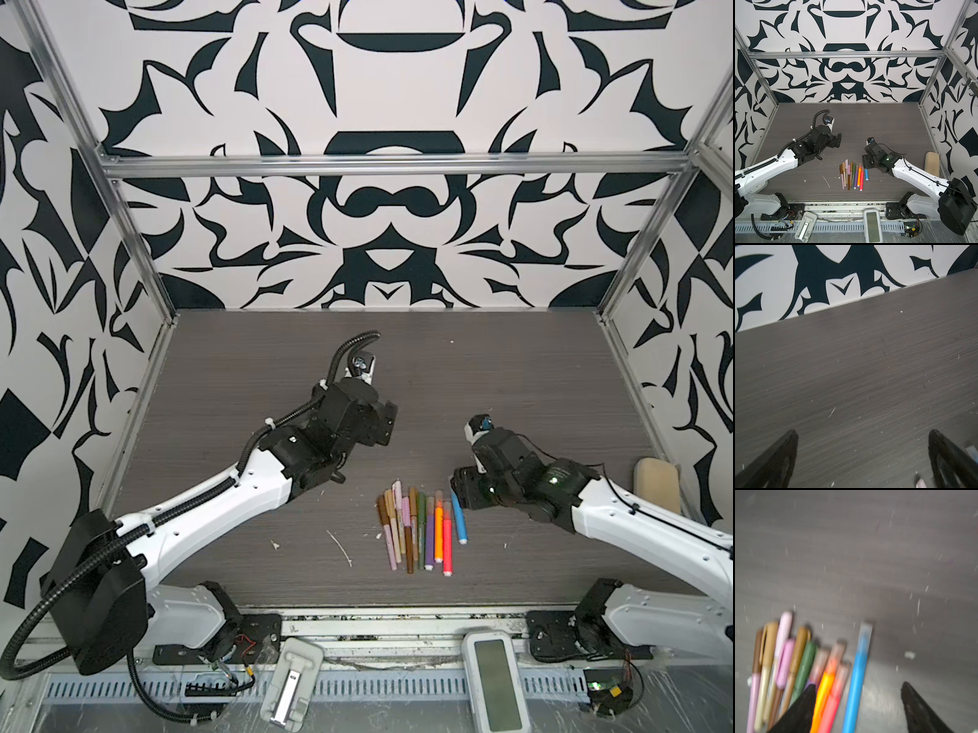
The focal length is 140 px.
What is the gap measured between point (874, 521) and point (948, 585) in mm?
127

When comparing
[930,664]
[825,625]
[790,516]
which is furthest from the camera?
[790,516]

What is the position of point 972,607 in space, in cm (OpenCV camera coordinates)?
(13.9, -0.5, 15.8)

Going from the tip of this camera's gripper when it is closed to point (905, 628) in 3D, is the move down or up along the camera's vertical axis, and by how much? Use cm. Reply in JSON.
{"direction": "up", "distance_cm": 3.1}

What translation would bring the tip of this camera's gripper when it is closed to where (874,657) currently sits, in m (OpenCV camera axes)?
(0.021, 0.004, 0.081)

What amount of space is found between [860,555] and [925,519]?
96mm

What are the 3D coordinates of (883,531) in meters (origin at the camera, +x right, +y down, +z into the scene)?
(0.038, -0.103, 0.186)

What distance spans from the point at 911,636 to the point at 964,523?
0.149m

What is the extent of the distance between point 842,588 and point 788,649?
104 millimetres

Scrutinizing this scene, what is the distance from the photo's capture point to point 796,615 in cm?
19.9

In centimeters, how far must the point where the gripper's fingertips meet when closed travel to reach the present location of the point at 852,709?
9.6

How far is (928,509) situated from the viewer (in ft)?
0.580

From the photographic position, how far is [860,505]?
0.197m

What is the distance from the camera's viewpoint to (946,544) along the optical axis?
0.169 m

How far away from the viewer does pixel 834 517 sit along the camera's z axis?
202 millimetres

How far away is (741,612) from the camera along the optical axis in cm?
21.7

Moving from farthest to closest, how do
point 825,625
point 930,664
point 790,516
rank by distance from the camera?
point 790,516, point 825,625, point 930,664

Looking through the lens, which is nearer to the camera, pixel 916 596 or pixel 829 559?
pixel 916 596

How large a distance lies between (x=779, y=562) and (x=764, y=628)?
95 millimetres

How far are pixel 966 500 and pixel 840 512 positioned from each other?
0.546 ft

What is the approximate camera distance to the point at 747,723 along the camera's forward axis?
19.8cm

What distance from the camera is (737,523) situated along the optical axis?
23.3cm

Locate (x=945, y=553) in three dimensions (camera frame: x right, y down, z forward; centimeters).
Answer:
(11.2, -6.8, 16.8)

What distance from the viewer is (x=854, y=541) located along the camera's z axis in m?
0.194

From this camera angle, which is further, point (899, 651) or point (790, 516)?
point (790, 516)

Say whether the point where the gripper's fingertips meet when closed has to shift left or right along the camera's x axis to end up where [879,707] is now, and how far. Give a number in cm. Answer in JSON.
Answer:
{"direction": "right", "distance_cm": 2.7}
